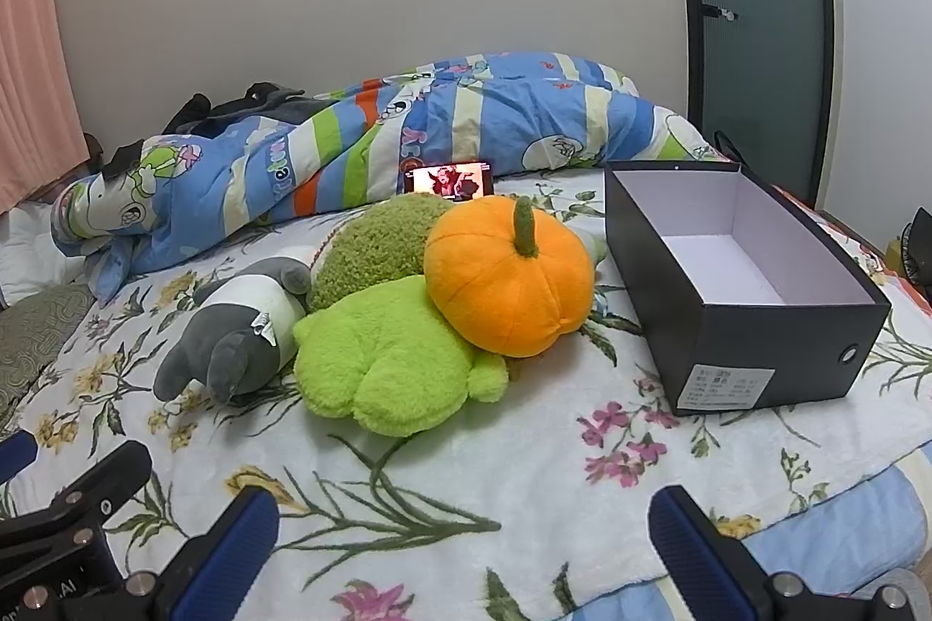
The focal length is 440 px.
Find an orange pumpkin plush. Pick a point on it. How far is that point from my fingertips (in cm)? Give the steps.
Where the fingertips would meet: at (470, 487), depth ≈ 12.9 cm
Orange pumpkin plush: at (506, 274), depth ≈ 32.9 cm
Forward = object depth − fingertip depth = 32.9 − 12.9 = 20.0 cm
Right of the fingertips ≈ 2.9 cm
Down from the fingertips ≈ -10.5 cm
Straight-line distance = √(forward² + right² + down²) = √(20.0² + 2.9² + (-10.5)²) = 22.8 cm
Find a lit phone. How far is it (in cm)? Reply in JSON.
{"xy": [448, 181], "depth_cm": 73.9}
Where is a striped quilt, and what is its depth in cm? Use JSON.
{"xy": [463, 103], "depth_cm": 71.3}
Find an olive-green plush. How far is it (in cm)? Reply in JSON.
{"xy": [376, 245], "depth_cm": 43.8}
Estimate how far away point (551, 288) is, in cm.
34.0
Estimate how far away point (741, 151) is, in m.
1.484
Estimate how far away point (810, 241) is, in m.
0.365
